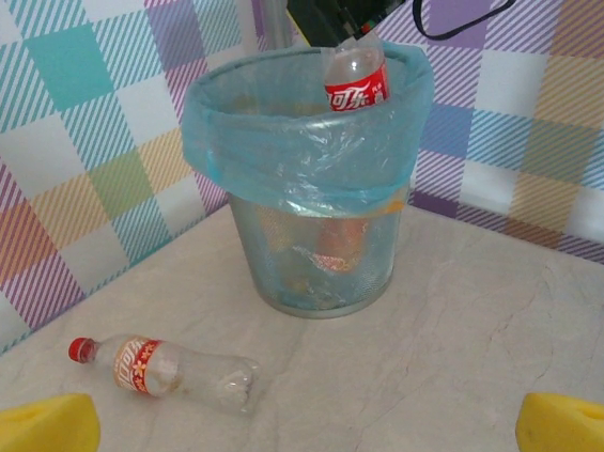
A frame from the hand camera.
side offset from the jaws to the red-capped bottle at (355, 78): Right: 0.046 metres
measured depth of the red-capped bottle at (355, 78): 0.375 metres
Up/down (gripper camera) from the gripper's centerline to the red-capped bottle at (355, 78): Up
